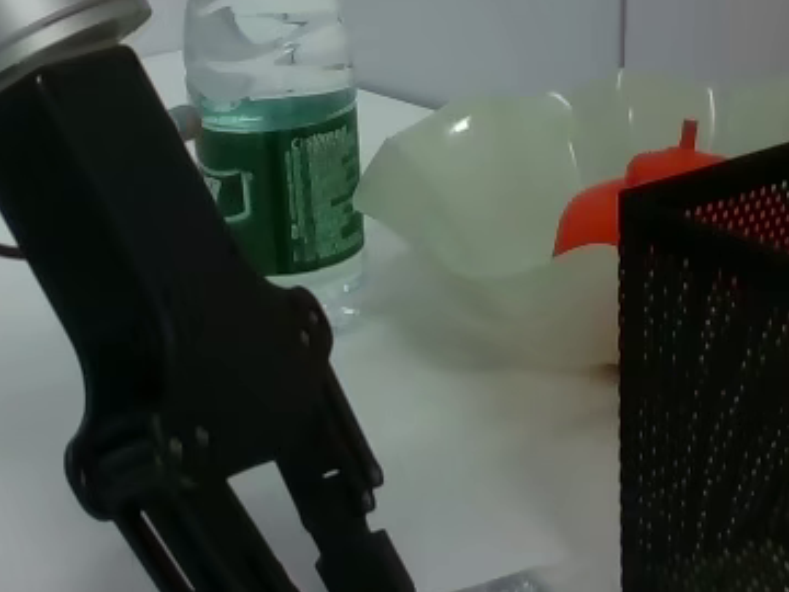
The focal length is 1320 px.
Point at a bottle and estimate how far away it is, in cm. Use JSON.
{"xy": [270, 82], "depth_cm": 44.8}
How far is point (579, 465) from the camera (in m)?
0.39
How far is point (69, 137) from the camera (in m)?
0.25
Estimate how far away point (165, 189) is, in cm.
26.5
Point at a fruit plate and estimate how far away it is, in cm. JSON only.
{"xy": [476, 183], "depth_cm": 53.8}
